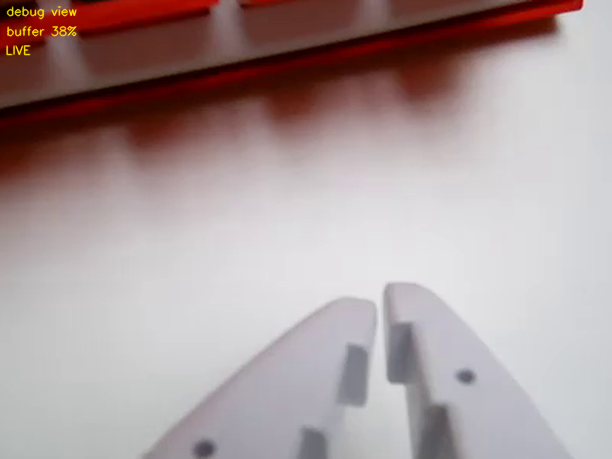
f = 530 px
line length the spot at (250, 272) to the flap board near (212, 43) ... 2 inches
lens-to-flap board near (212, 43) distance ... 4 inches
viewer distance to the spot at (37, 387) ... 4 inches
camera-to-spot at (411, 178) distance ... 5 inches
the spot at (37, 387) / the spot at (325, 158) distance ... 3 inches
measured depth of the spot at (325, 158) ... 5 inches
